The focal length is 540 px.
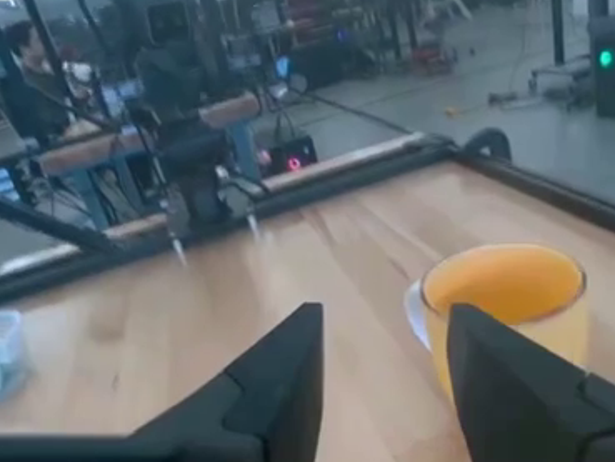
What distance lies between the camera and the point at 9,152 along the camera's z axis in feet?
6.50

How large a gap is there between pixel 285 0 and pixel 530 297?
13.790ft

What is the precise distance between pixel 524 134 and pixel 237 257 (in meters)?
3.26

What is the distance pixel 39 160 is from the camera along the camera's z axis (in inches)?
72.96

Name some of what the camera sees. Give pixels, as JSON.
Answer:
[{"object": "mug", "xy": [509, 312]}]

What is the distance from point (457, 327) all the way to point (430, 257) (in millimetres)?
468

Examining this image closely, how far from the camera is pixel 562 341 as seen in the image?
0.846 ft

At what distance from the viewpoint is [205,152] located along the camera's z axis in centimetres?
72.4

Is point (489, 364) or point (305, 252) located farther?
point (305, 252)

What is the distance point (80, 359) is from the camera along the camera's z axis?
539 millimetres

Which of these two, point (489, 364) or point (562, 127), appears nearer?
point (489, 364)

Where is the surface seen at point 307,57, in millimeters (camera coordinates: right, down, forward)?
(6, -1336, 4258)

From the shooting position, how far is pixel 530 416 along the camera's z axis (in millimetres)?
67

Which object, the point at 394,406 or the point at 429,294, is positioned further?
the point at 394,406

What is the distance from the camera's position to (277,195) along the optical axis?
31.14 inches

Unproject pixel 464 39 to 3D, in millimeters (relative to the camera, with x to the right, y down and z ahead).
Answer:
(1246, -1517, 4300)

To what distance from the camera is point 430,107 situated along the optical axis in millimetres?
3810

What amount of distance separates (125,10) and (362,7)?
3.95m
